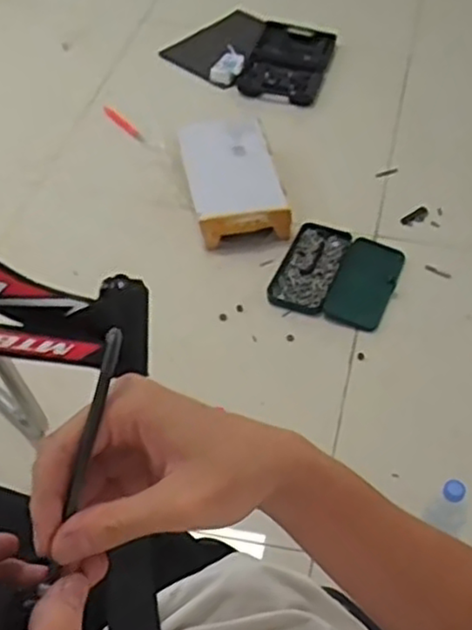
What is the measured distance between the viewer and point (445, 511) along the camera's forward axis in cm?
113.2

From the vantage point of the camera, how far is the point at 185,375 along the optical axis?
4.417ft

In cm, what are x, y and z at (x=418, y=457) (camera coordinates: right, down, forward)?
(32.2, 25.0, 118.5)

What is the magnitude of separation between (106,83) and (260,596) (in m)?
1.763

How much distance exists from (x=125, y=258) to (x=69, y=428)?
1298mm

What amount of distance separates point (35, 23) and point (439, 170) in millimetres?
1306

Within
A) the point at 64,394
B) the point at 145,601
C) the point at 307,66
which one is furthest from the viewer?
the point at 307,66

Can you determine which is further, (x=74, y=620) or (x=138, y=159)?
(x=138, y=159)

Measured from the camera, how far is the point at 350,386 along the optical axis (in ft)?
4.101

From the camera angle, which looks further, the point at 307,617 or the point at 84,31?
the point at 84,31

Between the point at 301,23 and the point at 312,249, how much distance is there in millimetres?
894

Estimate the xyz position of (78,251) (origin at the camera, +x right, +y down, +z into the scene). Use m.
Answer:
(-0.338, -0.128, 1.641)

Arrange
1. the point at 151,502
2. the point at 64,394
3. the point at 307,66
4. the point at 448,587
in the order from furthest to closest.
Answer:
the point at 307,66 → the point at 64,394 → the point at 448,587 → the point at 151,502

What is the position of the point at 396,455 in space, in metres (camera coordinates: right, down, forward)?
(0.283, 0.246, 1.189)

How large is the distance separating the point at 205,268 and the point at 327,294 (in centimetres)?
26.5

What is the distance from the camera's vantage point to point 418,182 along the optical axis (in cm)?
166.3

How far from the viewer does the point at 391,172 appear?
1.718m

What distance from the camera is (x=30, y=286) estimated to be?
0.878m

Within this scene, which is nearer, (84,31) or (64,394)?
(64,394)

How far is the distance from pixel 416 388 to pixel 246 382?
12.84 inches

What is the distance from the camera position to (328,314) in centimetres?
142.9

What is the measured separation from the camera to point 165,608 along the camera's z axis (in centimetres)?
43.5

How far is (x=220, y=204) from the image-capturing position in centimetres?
169.0
